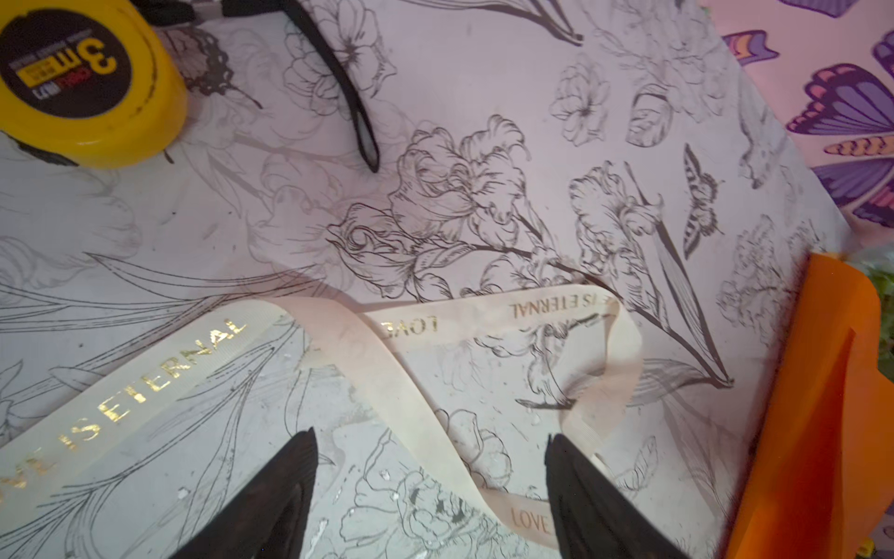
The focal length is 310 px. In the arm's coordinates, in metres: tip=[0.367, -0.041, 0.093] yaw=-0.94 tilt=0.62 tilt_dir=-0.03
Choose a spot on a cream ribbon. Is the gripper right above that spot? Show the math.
Cream ribbon: at (358, 342)
Going straight down, the gripper lands at: (363, 375)
Gap right in the image ≈ -0.003 m
Gap up in the image ≈ 0.017 m
Image right, in the arm's axes = (cos(yaw), sin(yaw)) = (cos(-0.94), sin(-0.94)) = (0.590, -0.808)
Image up, in the arm's axes = (-sin(yaw), cos(yaw)) = (0.808, 0.590)
Move = gap right × image right + gap up × image up = -0.003 × (0.590, -0.808) + 0.017 × (0.808, 0.590) = (0.012, 0.012) m
Target = tip + move = (0.367, -0.041) + (0.012, 0.012) = (0.379, -0.029) m
Length of the move = √(0.012² + 0.012²) = 0.017 m
Lined up (within 0.02 m)? 0.017 < 0.02, so yes
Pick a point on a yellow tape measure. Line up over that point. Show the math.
Yellow tape measure: at (91, 84)
Going straight down, the gripper lands at: (363, 375)
Gap right in the image ≈ -0.100 m
Gap up in the image ≈ 0.113 m
Image right, in the arm's axes = (cos(yaw), sin(yaw)) = (cos(-0.94), sin(-0.94)) = (0.590, -0.808)
Image up, in the arm's axes = (-sin(yaw), cos(yaw)) = (0.808, 0.590)
Move = gap right × image right + gap up × image up = -0.100 × (0.590, -0.808) + 0.113 × (0.808, 0.590) = (0.032, 0.147) m
Target = tip + move = (0.367, -0.041) + (0.032, 0.147) = (0.399, 0.106) m
Length of the move = √(0.032² + 0.147²) = 0.150 m
Lined up before the move (within 0.02 m)? 0.150 ≥ 0.02, so no
